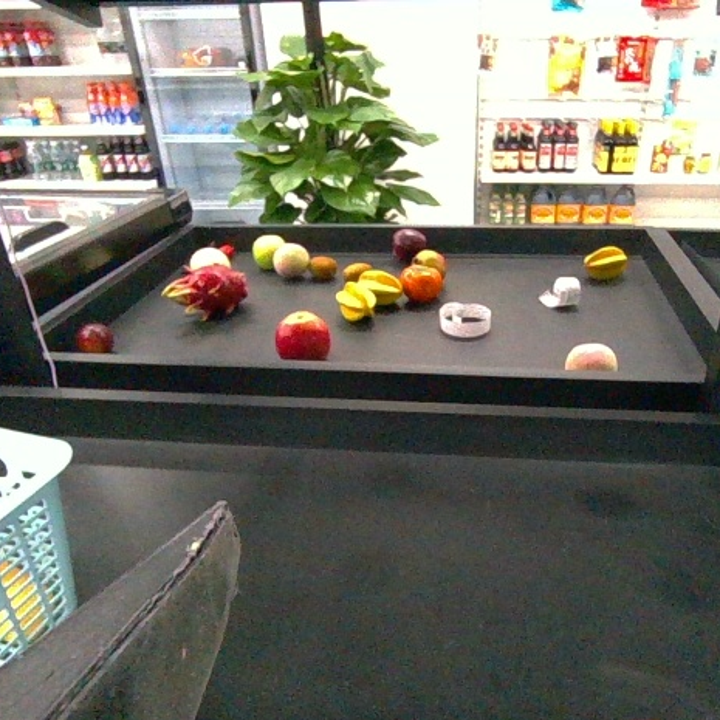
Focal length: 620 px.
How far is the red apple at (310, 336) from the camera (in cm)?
102.9
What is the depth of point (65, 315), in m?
1.07
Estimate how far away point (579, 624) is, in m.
0.59
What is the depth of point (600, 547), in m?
0.68
